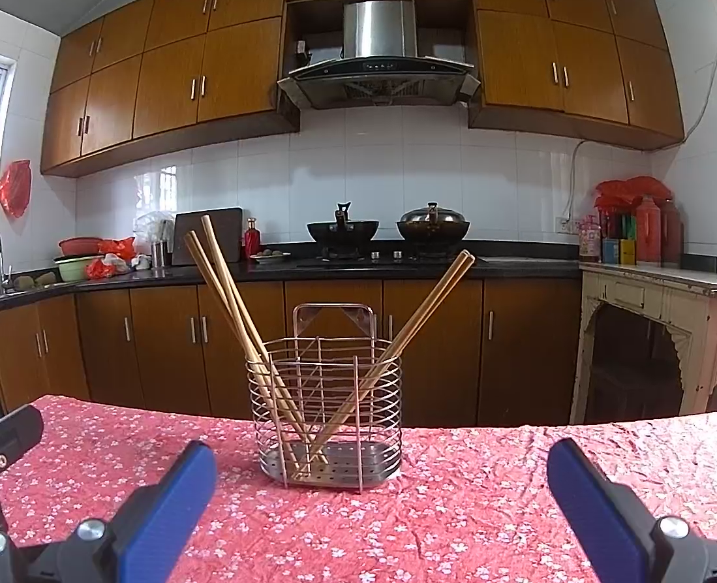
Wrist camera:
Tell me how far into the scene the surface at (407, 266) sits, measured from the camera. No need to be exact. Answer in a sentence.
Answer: Along the camera's viewing axis, the surface at (407, 266) is 152 centimetres out.
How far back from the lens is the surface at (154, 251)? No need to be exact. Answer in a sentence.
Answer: The surface at (154, 251) is at a depth of 207 centimetres.
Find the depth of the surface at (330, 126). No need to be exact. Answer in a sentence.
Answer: The surface at (330, 126) appears at a camera distance of 200 centimetres.
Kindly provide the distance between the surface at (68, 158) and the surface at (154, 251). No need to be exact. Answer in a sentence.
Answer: The estimated distance from the surface at (154, 251) to the surface at (68, 158) is 83 centimetres.
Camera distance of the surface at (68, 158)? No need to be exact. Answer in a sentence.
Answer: From the viewpoint of this photo, the surface at (68, 158) is 179 centimetres away.
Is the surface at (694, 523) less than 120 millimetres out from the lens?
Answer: No.
